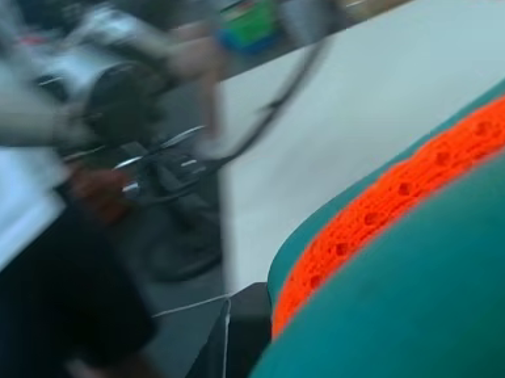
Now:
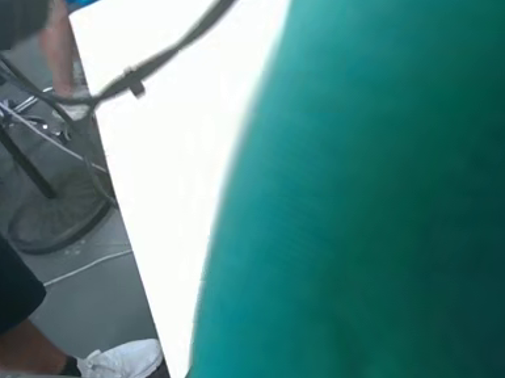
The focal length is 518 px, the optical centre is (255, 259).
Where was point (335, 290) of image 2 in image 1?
out of view
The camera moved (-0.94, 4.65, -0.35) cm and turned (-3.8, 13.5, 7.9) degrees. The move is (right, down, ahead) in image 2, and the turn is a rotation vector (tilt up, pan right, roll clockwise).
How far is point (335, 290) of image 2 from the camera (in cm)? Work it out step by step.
Same point in image 1: out of view, so can't triangulate
Depth ≈ 8.0 cm
